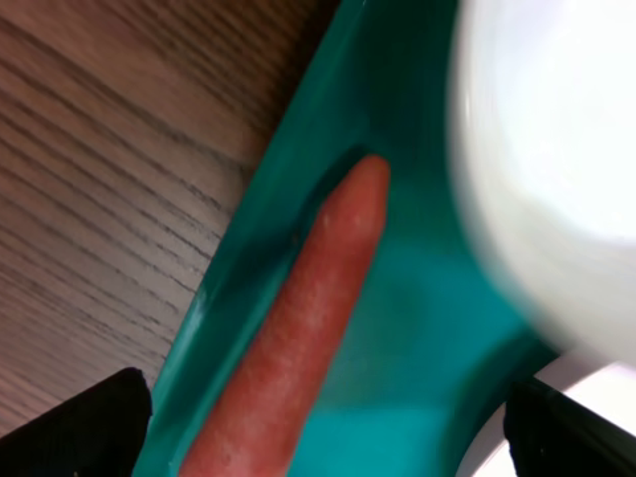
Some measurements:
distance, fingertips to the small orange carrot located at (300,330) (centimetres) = 2.0
